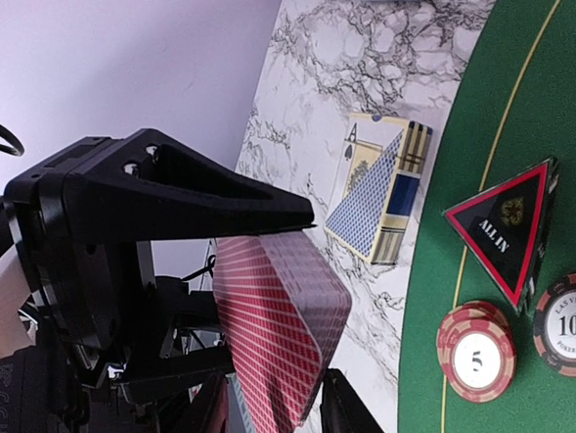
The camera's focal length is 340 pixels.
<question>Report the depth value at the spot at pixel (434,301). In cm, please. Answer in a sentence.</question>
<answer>The camera is 17.4 centimeters from the spot at pixel (434,301).</answer>
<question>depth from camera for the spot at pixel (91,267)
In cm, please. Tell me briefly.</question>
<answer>Close to 9.9 centimeters.</answer>
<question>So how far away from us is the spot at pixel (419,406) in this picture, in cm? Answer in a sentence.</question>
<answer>It's roughly 16.8 centimeters from the lens.</answer>
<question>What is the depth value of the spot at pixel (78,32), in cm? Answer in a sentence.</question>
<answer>That's 39.6 centimeters.</answer>
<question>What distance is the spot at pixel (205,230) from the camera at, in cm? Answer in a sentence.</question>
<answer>I'd estimate 10.1 centimeters.</answer>
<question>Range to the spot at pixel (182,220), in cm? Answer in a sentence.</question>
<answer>I'd estimate 9.7 centimeters.</answer>
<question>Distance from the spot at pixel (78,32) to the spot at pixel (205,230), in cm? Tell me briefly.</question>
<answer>roughly 50.6 centimeters</answer>
